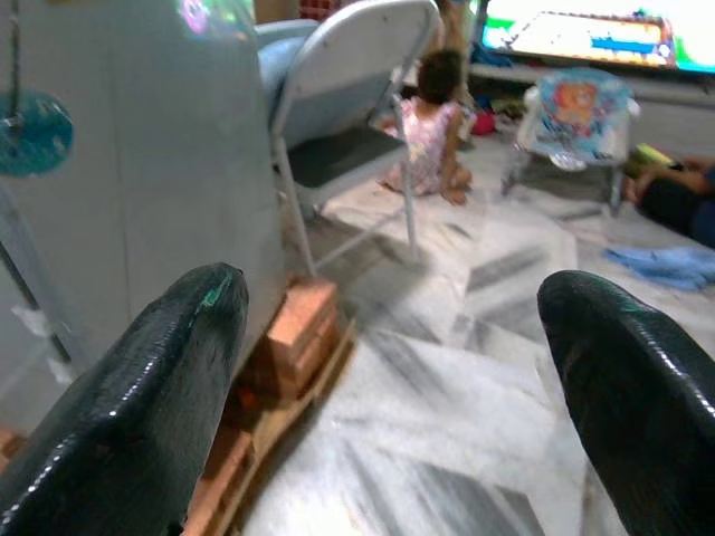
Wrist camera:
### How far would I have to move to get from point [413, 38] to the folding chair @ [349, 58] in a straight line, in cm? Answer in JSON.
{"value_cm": 21.0}

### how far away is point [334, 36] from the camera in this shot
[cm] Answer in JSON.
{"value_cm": 77.7}

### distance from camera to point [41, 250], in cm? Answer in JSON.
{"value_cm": 39.0}

